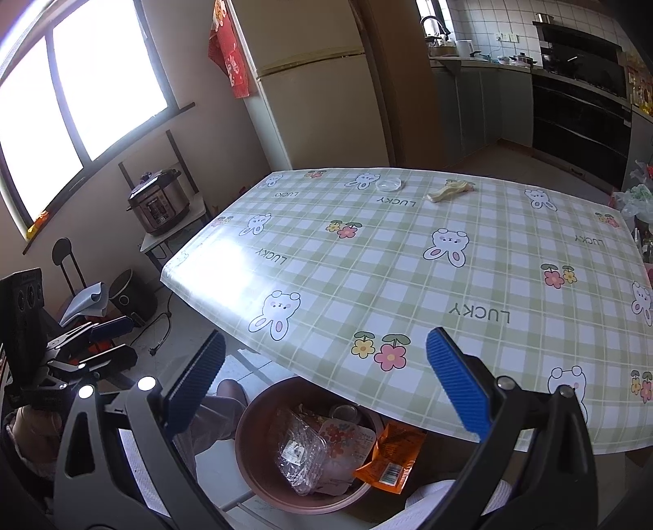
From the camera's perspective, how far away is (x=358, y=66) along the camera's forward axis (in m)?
0.796

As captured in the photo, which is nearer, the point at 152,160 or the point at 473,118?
the point at 152,160

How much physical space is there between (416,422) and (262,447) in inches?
12.77

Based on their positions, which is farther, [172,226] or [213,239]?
[172,226]

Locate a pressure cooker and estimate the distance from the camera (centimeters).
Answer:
(157, 201), 90.2 centimeters

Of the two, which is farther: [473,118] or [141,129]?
[473,118]

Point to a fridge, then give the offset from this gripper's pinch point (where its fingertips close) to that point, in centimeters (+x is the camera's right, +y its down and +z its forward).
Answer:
(318, 102), offset (-3.1, -64.5, 69.2)

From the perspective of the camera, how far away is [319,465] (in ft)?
0.955

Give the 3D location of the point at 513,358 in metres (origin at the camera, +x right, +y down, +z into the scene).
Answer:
(0.237, 0.124, 0.236)

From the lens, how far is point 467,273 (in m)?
0.355

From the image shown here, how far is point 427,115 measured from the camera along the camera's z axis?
1033 mm

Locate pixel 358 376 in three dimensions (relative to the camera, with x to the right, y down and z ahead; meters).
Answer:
(0.040, 0.146, 0.292)

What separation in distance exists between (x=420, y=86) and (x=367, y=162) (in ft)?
1.611

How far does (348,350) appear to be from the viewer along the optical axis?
0.323 meters

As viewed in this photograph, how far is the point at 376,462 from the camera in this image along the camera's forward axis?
0.866 ft

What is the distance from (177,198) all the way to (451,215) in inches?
43.78

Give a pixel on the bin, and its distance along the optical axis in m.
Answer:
(244,420), 0.372 m

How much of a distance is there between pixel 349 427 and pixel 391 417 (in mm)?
165

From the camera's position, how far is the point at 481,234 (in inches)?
15.94

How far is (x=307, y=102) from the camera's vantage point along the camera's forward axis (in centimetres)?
80.6
